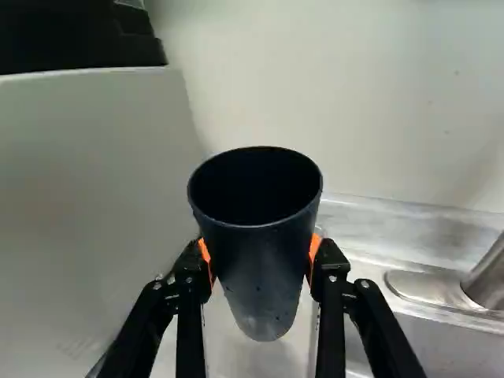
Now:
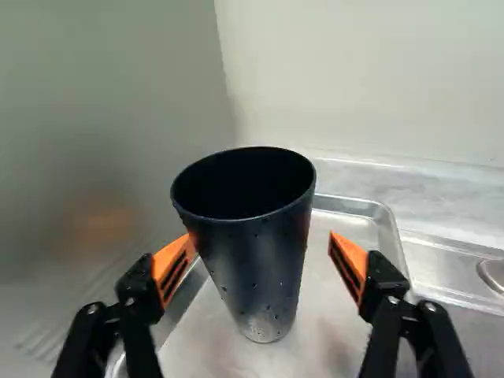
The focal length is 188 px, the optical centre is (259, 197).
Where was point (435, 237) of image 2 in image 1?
[359, 252]
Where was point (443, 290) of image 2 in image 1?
hidden
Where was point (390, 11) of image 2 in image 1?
[310, 99]
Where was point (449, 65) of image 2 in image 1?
[352, 134]
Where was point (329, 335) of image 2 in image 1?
hidden
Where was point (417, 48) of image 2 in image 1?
[330, 123]
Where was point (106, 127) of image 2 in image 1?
[112, 197]
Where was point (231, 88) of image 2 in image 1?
[203, 140]
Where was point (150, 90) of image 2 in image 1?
[140, 166]
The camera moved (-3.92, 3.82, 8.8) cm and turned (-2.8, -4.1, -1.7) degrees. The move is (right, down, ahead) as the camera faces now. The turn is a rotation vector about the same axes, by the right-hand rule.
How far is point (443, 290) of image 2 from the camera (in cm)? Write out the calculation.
In image 1: hidden, so can't triangulate
Depth by eye: about 21.3 cm
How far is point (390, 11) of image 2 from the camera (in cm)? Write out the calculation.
In image 1: (310, 99)
Lens distortion: too large to triangulate
Depth by eye: about 20.4 cm
